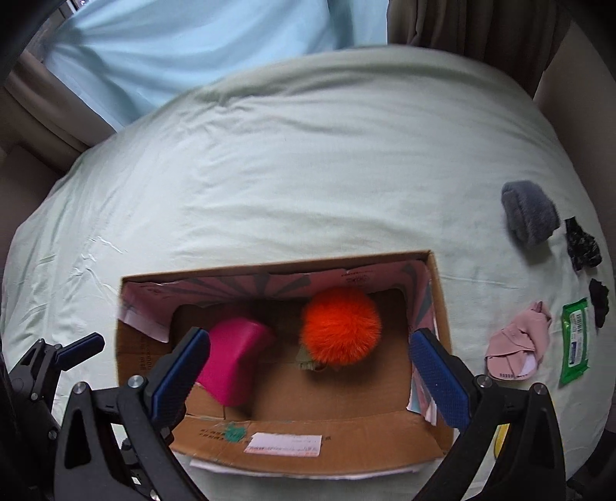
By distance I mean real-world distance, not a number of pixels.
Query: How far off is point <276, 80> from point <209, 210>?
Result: 0.318 metres
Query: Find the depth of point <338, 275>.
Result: 0.189 metres
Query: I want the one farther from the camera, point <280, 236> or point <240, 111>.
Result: point <240, 111>
